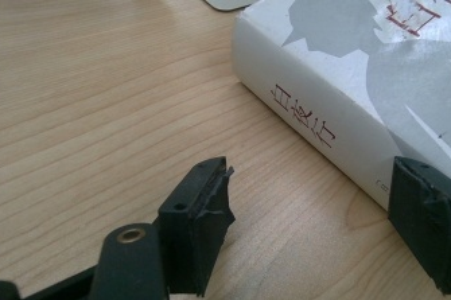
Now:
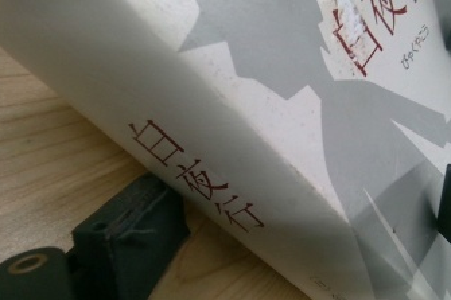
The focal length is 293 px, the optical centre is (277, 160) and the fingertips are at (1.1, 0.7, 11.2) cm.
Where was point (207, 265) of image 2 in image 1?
[369, 218]
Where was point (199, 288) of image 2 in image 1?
[366, 234]
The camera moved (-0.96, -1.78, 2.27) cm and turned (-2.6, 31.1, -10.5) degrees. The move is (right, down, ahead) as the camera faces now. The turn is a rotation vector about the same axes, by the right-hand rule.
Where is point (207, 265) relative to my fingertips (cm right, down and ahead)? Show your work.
Same point in image 1: (369, 218)
Lens distortion: small
With the camera's turn undone = (369, 218) rotated by (2.6, -31.1, 10.5) degrees = (196, 204)
Disparity in y = 204 - 265 = -61 px
Pixels from centre = 204 - 160 = 44 px
Depth = (focal length * move down - pixels from centre * move ahead) / disparity = (293 * (-1.78) - 44 * 2.27) / (-61) = (-521.54 - 99.88) / (-61) = -621.42 / (-61) = 10.2 cm
Right of the camera = (x - centre x) * depth / focal length = (207 - 277) * 10.2 / 293 = -2.4 cm
Down from the camera = (y - centre y) * depth / focal length = (265 - 160) * 10.2 / 293 = 3.7 cm
From the fingertips = (right, down, depth) - fingertips = (-2.4, 3.7, 10.2) - (1.1, 0.7, 11.2) = (-3.5, 3.0, -1.0) cm
Between the fingers? no
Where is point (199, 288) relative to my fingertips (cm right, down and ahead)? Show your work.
Same point in image 1: (366, 234)
Lens distortion: small
With the camera's turn undone = (366, 234) rotated by (2.6, -31.1, 10.5) degrees = (190, 220)
Disparity in y = 220 - 288 = -68 px
Pixels from centre = 220 - 160 = 60 px
Depth = (focal length * move down - pixels from centre * move ahead) / disparity = (293 * (-1.78) - 60 * 2.27) / (-68) = (-521.54 - 136.2) / (-68) = -657.74 / (-68) = 9.7 cm
Right of the camera = (x - centre x) * depth / focal length = (199 - 277) * 9.7 / 293 = -2.6 cm
Down from the camera = (y - centre y) * depth / focal length = (288 - 160) * 9.7 / 293 = 4.2 cm
From the fingertips = (right, down, depth) - fingertips = (-2.6, 4.2, 9.7) - (1.1, 0.7, 11.2) = (-3.7, 3.5, -1.5) cm
Between the fingers? no
